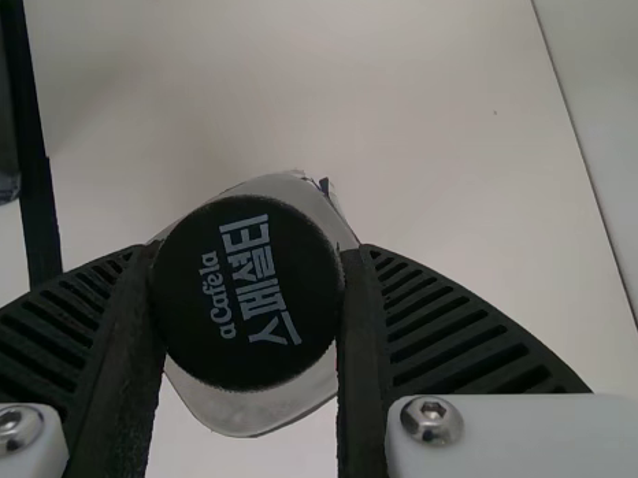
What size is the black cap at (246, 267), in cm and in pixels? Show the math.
Actual size ≈ 3.7 cm
Endpoints: (246, 196), (246, 389)
Size in pixels = 389 - 196 = 193 px
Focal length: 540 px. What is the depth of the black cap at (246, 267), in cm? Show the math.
Distance = focal length · actual size / size in pixels = 540 · 3.7 / 193 = 10.4 cm
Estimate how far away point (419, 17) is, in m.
0.327
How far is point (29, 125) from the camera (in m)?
0.312
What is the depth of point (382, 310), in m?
0.095
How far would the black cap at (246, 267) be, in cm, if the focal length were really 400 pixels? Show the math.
Distance = focal length · actual size / size in pixels = 400 · 3.7 / 193 = 7.7 cm
